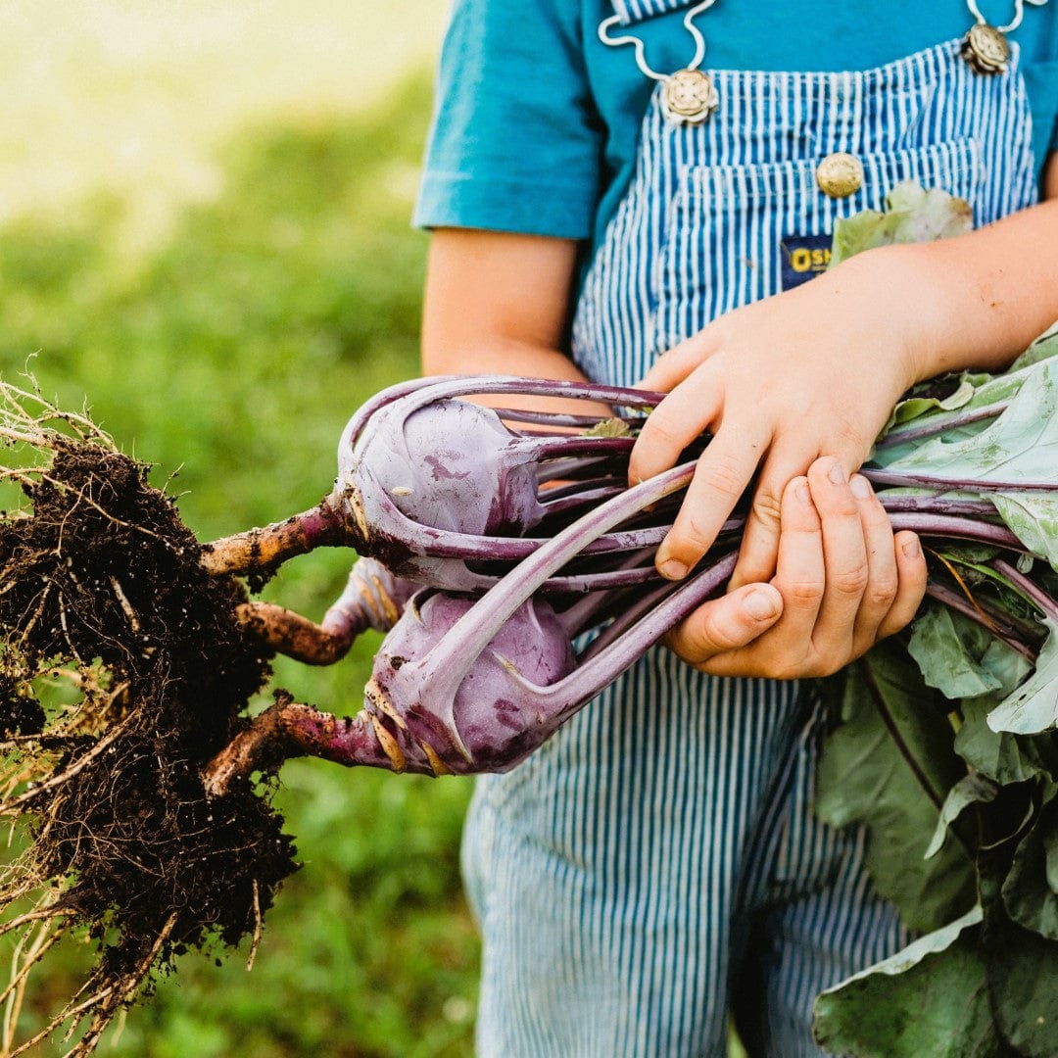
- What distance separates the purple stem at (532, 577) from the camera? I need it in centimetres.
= 52.6
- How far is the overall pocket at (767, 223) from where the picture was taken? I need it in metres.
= 0.586
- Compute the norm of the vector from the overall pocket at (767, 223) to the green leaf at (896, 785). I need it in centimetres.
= 20.7
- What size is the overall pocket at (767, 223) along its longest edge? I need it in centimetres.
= 12.0
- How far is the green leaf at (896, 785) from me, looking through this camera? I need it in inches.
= 24.1
